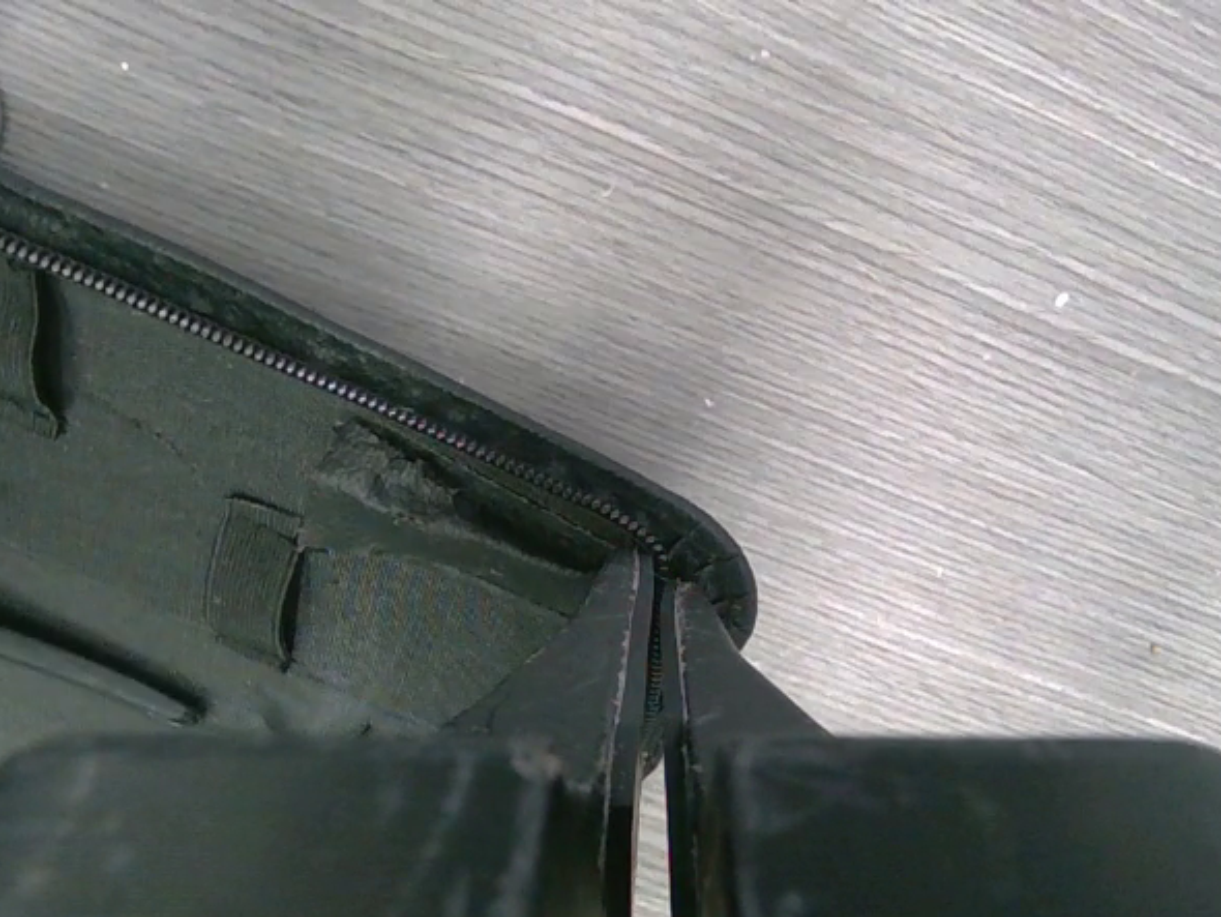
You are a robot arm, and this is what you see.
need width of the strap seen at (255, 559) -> 1.8 cm
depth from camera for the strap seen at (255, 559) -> 18.8 cm
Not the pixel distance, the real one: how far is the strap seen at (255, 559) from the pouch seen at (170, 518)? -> 1.9 cm
